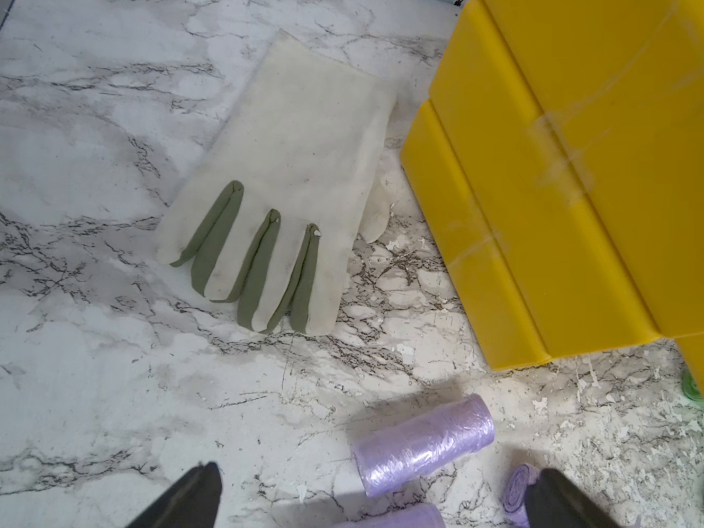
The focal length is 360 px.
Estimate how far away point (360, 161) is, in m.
0.310
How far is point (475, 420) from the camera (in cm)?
25.4
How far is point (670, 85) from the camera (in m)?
0.131
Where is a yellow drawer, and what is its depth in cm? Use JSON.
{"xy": [572, 279], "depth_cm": 19.4}
